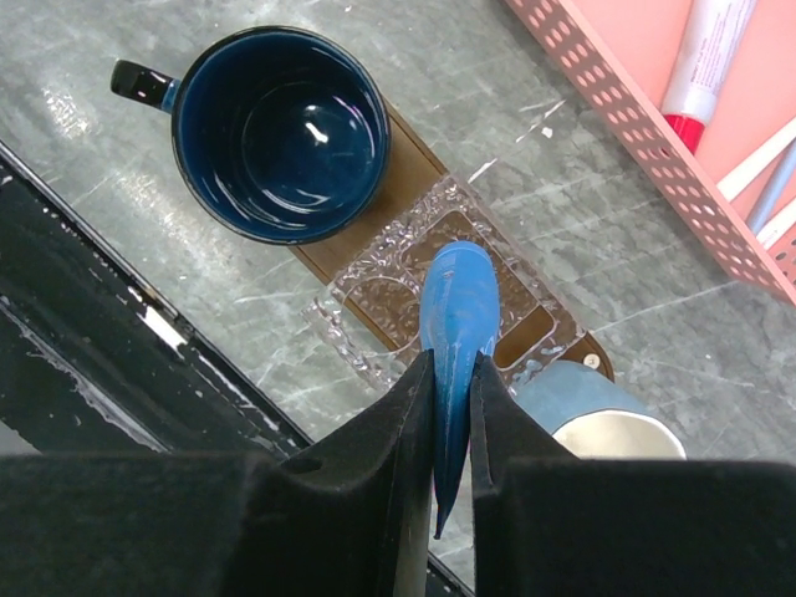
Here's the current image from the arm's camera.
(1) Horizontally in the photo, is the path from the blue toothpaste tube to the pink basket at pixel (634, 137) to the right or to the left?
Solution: Right
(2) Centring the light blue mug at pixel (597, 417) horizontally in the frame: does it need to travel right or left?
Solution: Left
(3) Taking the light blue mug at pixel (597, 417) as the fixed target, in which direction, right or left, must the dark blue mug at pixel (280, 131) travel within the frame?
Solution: Right
